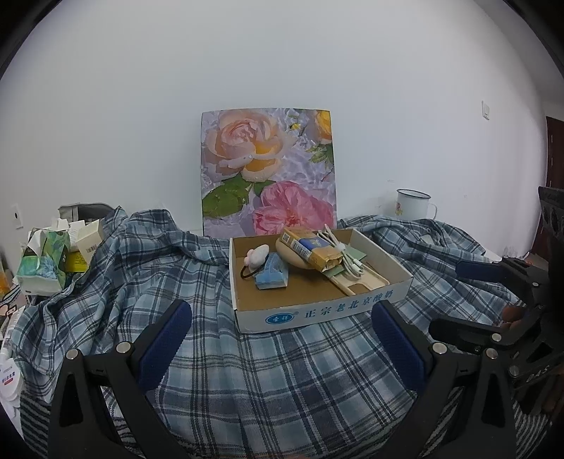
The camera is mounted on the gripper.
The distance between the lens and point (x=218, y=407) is 14.1 cm.
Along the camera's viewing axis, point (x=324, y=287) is 31.1 cm out.
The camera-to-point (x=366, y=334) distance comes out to 22.6 cm.
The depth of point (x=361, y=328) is 23.5 cm.
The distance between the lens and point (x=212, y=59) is 37.9 cm.
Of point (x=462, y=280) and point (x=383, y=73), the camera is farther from point (x=383, y=73).
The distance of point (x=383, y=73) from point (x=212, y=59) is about 49.5 cm.
